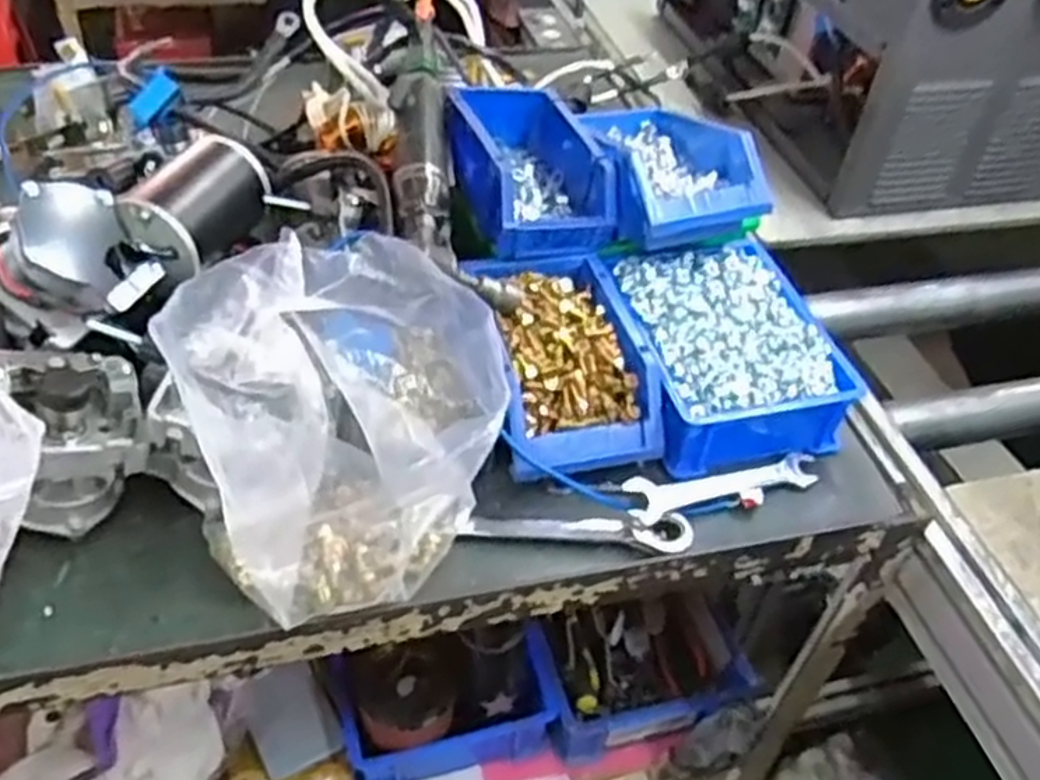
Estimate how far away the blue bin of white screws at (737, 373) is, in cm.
75.0
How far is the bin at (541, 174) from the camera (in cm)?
78.2
